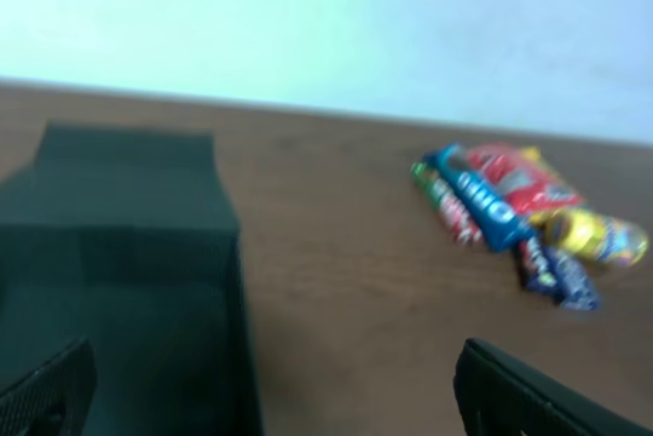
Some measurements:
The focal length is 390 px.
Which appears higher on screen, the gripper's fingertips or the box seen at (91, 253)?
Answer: the box seen at (91, 253)
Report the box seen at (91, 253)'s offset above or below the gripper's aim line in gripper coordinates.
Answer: 85mm down
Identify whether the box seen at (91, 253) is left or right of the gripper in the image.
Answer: left
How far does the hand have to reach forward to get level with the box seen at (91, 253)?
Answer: around 189mm
